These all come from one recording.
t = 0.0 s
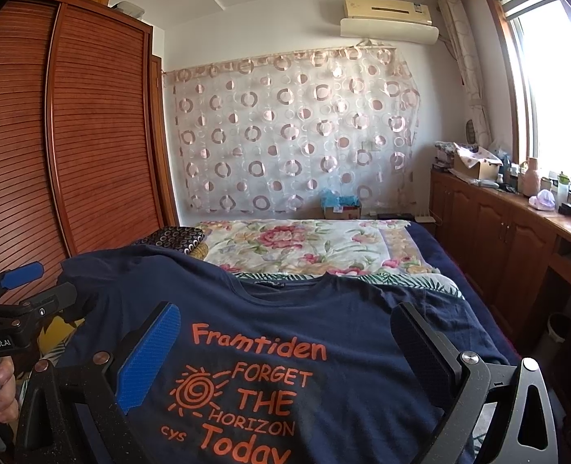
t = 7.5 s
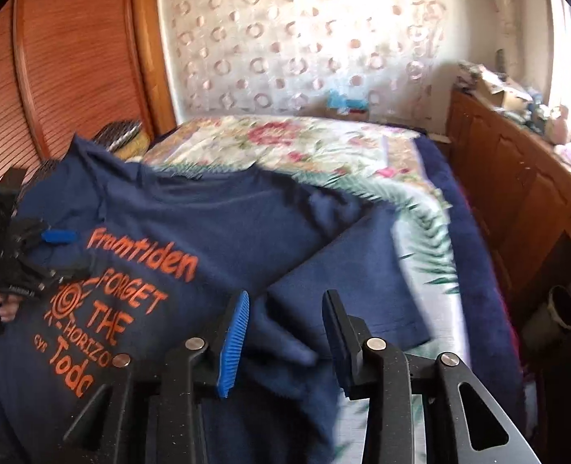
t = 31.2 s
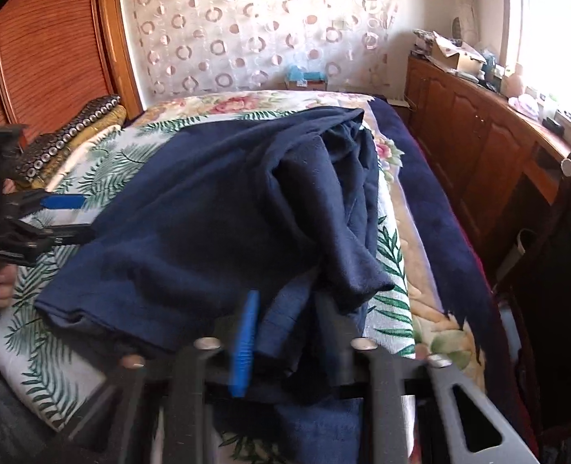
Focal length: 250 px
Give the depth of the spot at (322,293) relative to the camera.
In camera coordinates, the spot at (322,293) has a depth of 0.3 feet.

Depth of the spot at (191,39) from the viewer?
In camera coordinates, the spot at (191,39) has a depth of 5.1 feet.

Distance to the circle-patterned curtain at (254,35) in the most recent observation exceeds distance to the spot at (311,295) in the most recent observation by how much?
The depth offset of the circle-patterned curtain at (254,35) in the most recent observation relative to the spot at (311,295) in the most recent observation is 4.7 feet.

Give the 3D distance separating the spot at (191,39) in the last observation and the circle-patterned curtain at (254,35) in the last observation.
Measured point to point, the spot at (191,39) in the last observation and the circle-patterned curtain at (254,35) in the last observation are 1.7 feet apart.

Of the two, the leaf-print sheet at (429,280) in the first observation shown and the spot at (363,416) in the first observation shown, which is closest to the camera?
Of the leaf-print sheet at (429,280) in the first observation shown and the spot at (363,416) in the first observation shown, the one in front from the camera's view is the spot at (363,416) in the first observation shown.

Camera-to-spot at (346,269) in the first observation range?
The depth of the spot at (346,269) in the first observation is 3.3 feet.

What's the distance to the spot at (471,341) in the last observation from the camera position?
The distance between the lens and the spot at (471,341) in the last observation is 1.1 feet.

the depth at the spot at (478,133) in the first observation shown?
In camera coordinates, the spot at (478,133) in the first observation shown has a depth of 4.9 feet.

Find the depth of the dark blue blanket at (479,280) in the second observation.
The image puts the dark blue blanket at (479,280) in the second observation at a depth of 1.7 feet.

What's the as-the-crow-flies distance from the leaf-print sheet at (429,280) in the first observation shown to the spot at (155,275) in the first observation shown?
Straight-line distance, the leaf-print sheet at (429,280) in the first observation shown to the spot at (155,275) in the first observation shown: 1.6 feet.

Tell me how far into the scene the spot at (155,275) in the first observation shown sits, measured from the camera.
The image puts the spot at (155,275) in the first observation shown at a depth of 1.3 feet.

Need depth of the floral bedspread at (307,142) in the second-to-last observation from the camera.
Looking through the camera, the floral bedspread at (307,142) in the second-to-last observation is about 3.6 feet away.

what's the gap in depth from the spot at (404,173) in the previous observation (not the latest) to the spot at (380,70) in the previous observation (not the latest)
The depth of the spot at (380,70) in the previous observation (not the latest) exceeds that of the spot at (404,173) in the previous observation (not the latest) by 2.1 feet.

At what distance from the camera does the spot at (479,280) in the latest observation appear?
The spot at (479,280) in the latest observation lies at roughly 1.4 feet from the camera.

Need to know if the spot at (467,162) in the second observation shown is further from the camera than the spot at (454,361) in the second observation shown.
yes

